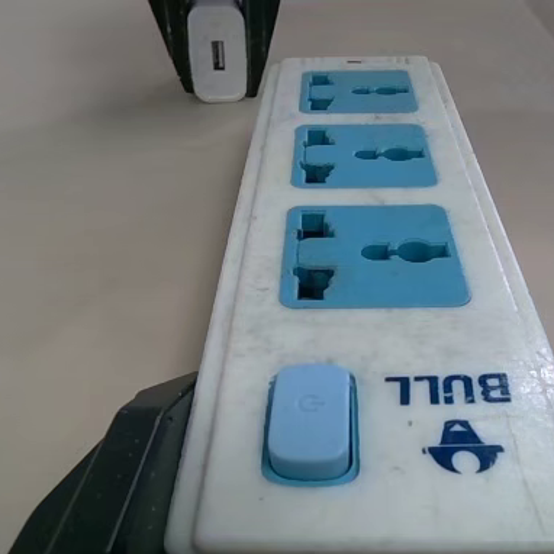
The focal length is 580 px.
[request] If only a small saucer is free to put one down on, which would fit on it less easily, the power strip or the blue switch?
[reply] the power strip
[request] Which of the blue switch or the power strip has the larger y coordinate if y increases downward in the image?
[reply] the power strip
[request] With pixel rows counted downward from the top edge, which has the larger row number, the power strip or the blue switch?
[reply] the power strip
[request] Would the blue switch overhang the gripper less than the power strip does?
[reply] yes
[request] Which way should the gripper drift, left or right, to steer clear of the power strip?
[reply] left
